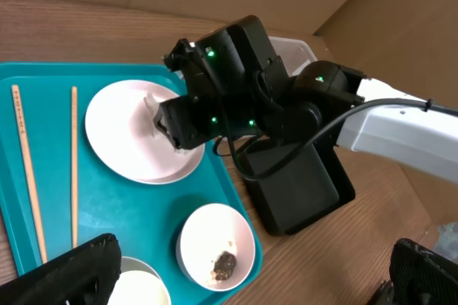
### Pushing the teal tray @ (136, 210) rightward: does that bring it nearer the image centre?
Yes

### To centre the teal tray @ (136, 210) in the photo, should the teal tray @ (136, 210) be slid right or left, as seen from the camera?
Right

